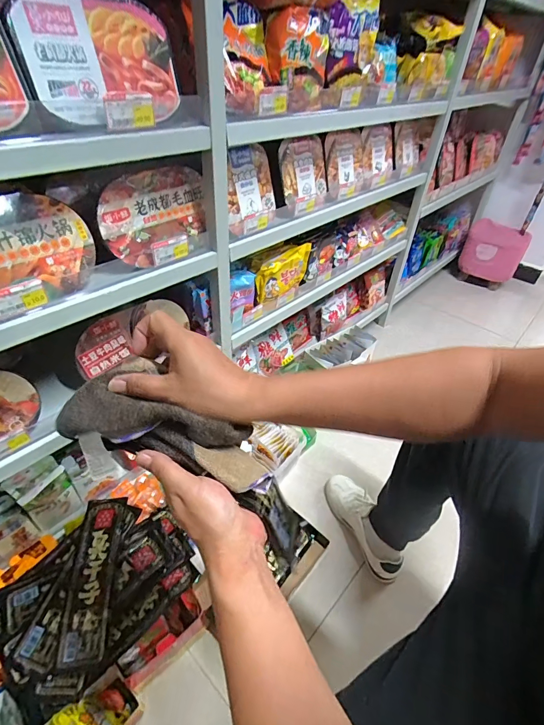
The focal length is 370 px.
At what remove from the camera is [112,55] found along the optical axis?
0.418m

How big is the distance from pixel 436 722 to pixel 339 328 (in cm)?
102.4

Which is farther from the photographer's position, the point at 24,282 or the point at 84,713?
the point at 84,713

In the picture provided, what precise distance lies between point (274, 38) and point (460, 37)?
385mm

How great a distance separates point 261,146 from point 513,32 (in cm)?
58.5

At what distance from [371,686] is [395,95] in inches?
37.17

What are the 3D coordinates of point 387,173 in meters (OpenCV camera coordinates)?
(0.296, -0.484, 0.939)

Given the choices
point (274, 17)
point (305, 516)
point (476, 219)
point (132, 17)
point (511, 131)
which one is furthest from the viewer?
point (476, 219)

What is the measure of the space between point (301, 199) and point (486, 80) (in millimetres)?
506

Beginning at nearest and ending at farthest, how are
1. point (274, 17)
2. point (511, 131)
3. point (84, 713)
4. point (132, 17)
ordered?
point (132, 17)
point (274, 17)
point (84, 713)
point (511, 131)

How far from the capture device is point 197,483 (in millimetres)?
321

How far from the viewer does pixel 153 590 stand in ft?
2.159

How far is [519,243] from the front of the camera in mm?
1453

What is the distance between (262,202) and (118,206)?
29.5 cm

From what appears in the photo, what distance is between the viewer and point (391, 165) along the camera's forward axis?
928mm

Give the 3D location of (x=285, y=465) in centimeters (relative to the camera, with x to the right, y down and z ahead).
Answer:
(3.4, 25.7, 90.9)

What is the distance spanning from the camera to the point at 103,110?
434 millimetres

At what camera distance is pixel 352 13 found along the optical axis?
529mm

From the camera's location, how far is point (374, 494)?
3.332 ft

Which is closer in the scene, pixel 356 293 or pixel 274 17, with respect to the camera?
pixel 274 17

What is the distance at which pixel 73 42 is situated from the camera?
1.280ft

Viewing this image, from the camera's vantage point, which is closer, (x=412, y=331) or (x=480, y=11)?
(x=480, y=11)

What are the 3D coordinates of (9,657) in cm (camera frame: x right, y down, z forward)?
(-39.8, 44.7, 55.6)
